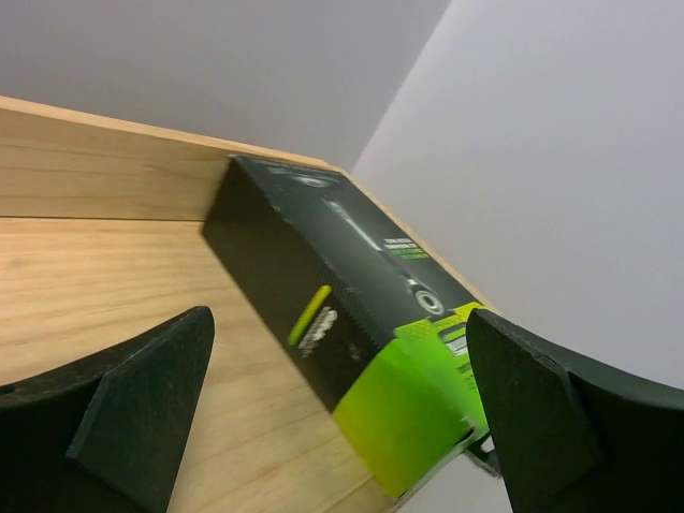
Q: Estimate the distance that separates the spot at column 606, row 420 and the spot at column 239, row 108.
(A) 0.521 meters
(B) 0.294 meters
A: B
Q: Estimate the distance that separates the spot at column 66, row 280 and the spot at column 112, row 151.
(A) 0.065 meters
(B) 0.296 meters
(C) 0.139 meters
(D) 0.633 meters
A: A
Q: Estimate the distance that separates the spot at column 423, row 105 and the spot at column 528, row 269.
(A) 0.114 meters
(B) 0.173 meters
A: B
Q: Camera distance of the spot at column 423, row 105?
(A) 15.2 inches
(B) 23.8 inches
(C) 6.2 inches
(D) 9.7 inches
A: A
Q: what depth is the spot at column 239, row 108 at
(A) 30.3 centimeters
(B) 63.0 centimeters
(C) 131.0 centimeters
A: A
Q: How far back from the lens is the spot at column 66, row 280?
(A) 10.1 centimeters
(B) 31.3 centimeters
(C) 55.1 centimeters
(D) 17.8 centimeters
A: D
